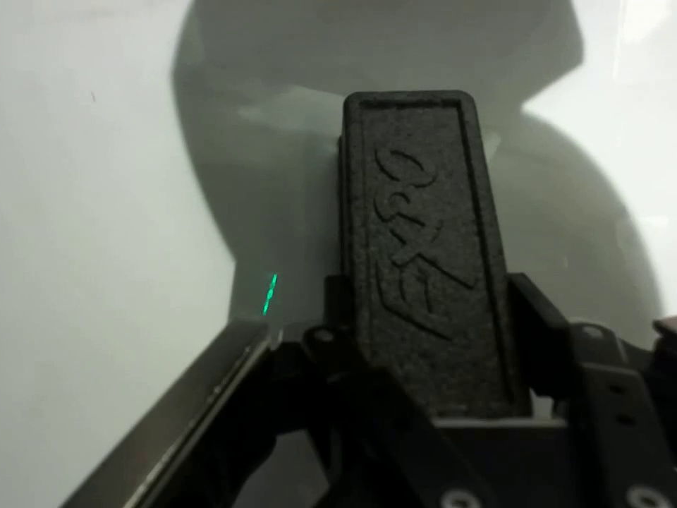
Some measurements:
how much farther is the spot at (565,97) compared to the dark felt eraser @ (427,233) 8.5 cm
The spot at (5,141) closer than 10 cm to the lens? no
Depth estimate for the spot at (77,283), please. 19.8 cm
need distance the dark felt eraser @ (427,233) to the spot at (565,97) 13.4 cm
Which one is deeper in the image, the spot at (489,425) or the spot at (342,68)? the spot at (342,68)
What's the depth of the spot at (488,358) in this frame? 14.0 cm
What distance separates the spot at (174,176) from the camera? 21.9 cm
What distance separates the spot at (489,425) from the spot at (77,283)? 16.5 cm
